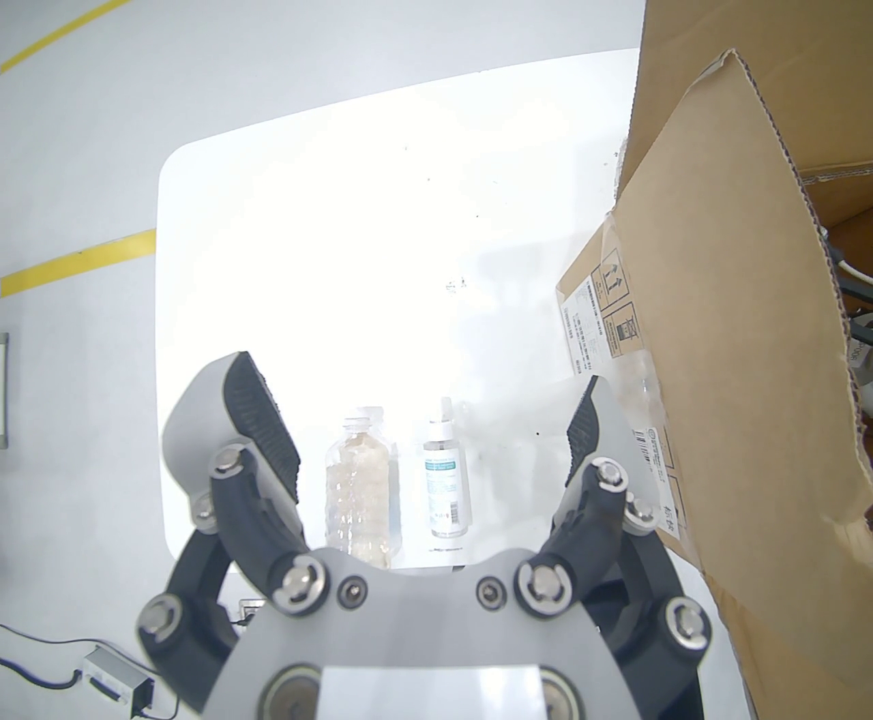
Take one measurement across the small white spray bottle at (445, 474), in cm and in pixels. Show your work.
Real span ~ 13.7 cm
Edge pixels: (440, 403), (451, 540)
Apparent span = sqrt((451 - 440)**2 + (540 - 403)**2) = 137 px
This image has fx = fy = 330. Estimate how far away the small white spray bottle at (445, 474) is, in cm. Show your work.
Distance = focal length * real span / apparent span = 330 * 13.7 / 137 = 33.0 cm
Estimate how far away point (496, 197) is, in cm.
38.3
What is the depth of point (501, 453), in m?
0.360
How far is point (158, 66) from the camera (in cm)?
124.7
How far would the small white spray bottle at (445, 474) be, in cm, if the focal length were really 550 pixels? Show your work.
Distance = focal length * real span / apparent span = 550 * 13.7 / 137 = 55.0 cm
